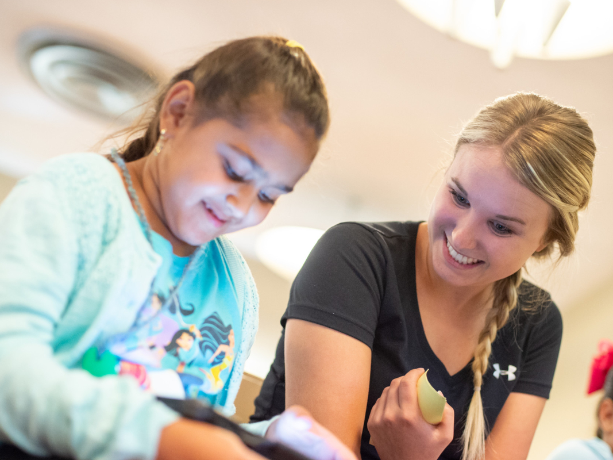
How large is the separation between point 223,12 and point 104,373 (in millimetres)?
1669

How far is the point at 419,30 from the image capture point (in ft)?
5.76

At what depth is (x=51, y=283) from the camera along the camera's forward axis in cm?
50

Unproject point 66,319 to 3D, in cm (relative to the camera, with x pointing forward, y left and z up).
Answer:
(54, 25, -9)

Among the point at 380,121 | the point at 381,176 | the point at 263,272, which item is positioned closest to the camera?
the point at 380,121

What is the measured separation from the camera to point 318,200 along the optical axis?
3.07 m

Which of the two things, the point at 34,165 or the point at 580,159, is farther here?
the point at 34,165

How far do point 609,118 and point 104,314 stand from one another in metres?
1.93

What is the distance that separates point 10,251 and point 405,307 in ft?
2.25

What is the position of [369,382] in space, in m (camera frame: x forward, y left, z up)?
(0.95, -0.11, -0.27)

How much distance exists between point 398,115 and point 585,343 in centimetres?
179

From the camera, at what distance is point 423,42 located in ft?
5.91

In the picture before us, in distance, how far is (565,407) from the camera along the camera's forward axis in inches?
115

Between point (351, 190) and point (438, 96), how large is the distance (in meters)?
0.94

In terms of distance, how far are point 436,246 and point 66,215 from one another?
2.18 ft

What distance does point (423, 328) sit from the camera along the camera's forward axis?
99 centimetres

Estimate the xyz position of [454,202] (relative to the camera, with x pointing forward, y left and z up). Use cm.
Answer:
(96, -27, 5)

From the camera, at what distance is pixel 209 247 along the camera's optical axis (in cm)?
80

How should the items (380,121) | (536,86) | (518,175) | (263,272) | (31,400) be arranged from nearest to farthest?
(31,400)
(518,175)
(536,86)
(380,121)
(263,272)

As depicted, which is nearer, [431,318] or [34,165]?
[431,318]

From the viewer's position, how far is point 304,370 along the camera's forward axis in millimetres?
846

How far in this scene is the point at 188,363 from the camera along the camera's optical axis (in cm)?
67

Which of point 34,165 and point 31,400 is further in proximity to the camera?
point 34,165
